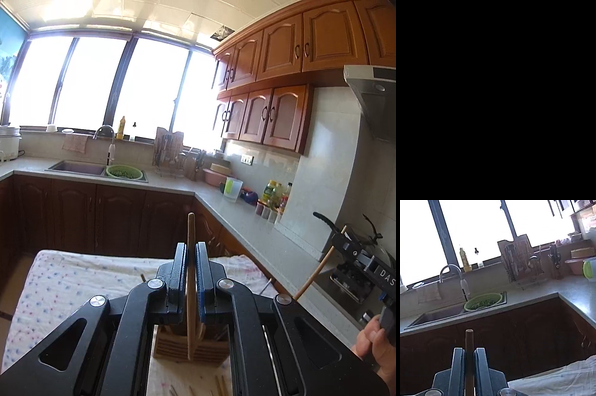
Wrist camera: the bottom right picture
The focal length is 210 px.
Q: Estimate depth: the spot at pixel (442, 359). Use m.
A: 1.405m
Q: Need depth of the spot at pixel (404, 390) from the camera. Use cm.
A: 148.2cm
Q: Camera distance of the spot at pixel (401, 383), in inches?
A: 57.9in
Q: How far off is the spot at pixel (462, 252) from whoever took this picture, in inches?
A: 70.3in
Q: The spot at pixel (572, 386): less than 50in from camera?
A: yep
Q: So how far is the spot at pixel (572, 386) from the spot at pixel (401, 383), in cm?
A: 146.6cm
